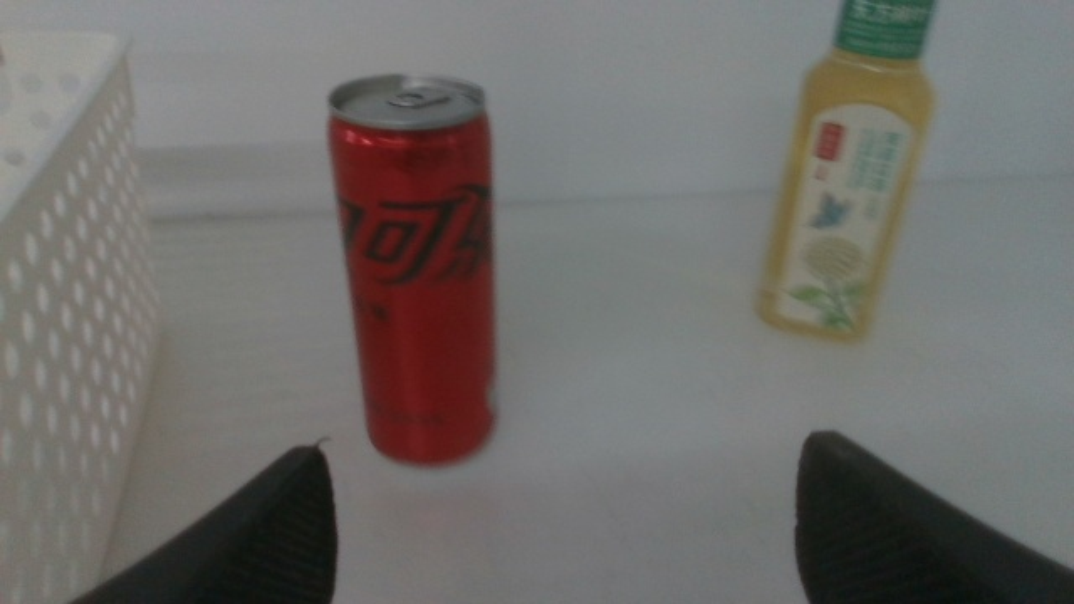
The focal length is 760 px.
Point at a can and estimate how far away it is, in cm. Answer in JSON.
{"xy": [417, 269], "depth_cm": 25.9}
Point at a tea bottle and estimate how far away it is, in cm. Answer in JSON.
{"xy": [848, 183], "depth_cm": 36.9}
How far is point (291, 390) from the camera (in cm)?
35.8
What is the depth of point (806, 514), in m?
0.113
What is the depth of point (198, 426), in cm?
33.3
